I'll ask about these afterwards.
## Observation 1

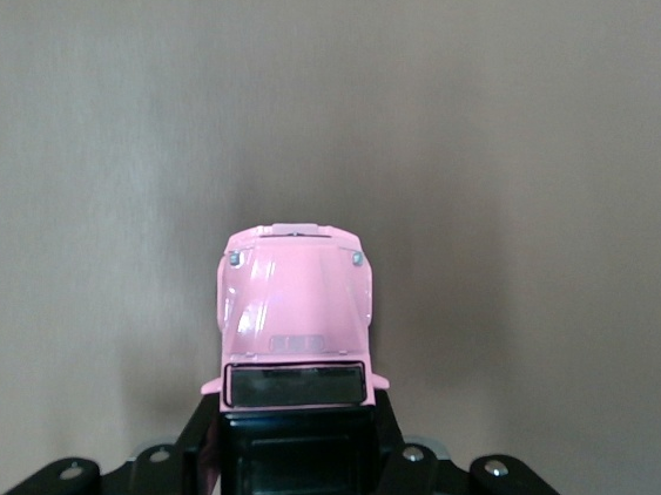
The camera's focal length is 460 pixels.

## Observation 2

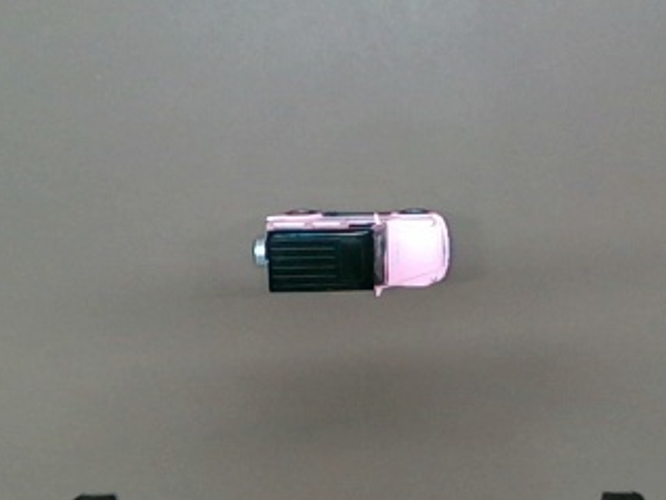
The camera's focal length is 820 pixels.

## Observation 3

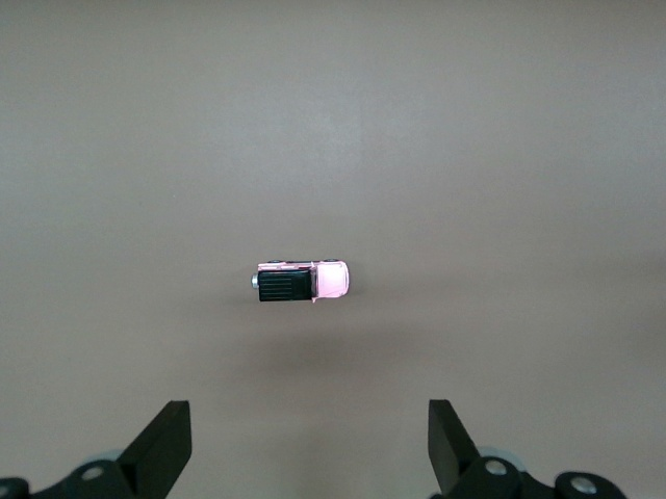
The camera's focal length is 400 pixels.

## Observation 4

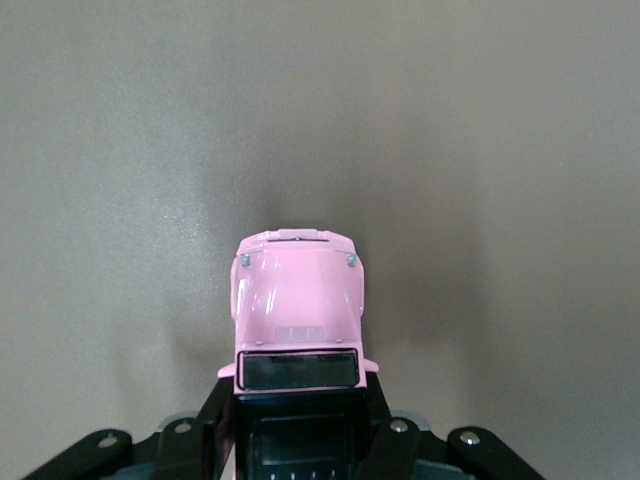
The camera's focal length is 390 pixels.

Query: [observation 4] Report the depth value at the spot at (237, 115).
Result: ~178 mm
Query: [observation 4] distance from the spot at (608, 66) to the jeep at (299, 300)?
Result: ~202 mm
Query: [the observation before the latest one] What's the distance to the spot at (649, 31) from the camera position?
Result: ~548 mm
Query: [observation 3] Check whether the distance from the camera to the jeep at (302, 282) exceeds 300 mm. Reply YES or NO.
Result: YES
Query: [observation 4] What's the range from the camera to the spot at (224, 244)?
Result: ~179 mm
